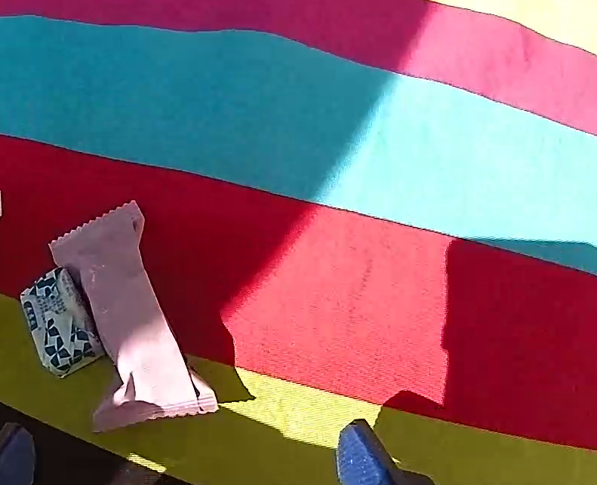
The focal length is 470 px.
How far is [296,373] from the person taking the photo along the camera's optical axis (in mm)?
147

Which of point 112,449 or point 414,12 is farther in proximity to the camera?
point 414,12

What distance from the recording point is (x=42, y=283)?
14.6cm

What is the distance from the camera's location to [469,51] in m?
0.18

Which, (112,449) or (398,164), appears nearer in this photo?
(112,449)

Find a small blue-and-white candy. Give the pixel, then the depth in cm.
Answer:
(63, 323), 13.7 cm

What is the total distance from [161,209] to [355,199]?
0.235ft

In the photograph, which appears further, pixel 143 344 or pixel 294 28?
pixel 294 28

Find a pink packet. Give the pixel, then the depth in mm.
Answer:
(138,320), 134 mm

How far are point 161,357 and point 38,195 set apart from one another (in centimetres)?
9.5

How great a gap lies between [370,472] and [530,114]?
154 millimetres

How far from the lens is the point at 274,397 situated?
14.2 centimetres

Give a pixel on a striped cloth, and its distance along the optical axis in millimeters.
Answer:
[263,108], 175 millimeters

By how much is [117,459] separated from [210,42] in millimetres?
160

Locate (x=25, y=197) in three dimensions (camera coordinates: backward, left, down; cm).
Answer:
(-16.8, 11.0, -2.2)

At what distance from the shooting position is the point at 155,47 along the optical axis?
0.18 meters

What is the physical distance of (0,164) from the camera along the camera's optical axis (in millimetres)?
171

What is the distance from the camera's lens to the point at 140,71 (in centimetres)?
17.6

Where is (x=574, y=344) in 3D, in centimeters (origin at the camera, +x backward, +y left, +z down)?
(-14.7, -10.4, 3.2)

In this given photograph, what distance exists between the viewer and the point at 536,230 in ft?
0.54
